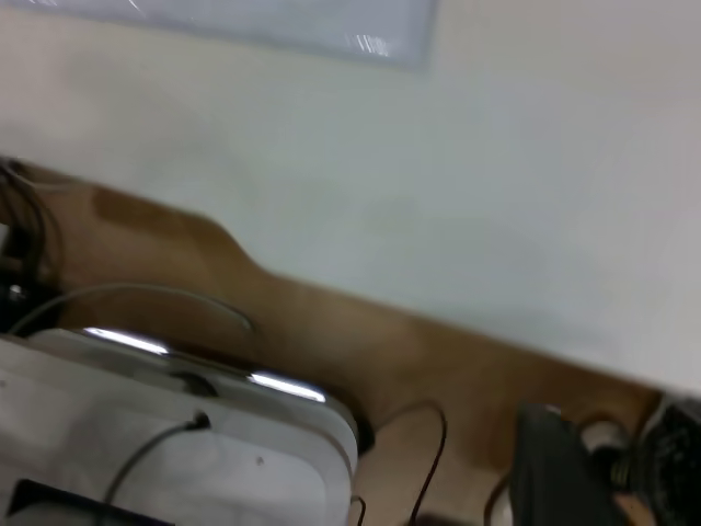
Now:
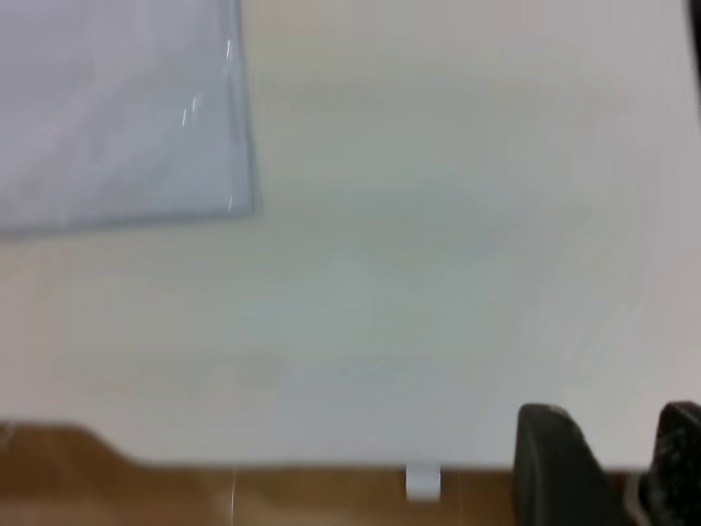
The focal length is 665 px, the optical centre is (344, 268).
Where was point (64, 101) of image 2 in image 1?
out of view
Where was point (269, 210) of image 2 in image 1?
[432, 54]
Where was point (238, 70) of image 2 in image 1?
out of view
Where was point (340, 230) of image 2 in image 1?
[500, 94]
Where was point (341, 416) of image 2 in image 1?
[448, 282]
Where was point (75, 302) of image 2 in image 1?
[222, 105]
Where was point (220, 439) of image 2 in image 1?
[333, 272]
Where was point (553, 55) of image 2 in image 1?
out of view
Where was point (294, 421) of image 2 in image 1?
[403, 274]
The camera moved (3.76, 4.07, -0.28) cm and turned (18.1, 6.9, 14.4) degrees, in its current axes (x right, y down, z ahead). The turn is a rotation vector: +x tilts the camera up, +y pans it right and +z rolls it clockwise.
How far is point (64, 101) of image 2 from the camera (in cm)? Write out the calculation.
Same point in image 1: out of view, so can't triangulate
Depth by eye: about 50.5 cm
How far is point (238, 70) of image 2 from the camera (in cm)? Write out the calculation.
Same point in image 1: out of view, so can't triangulate
Depth by eye: about 51.2 cm
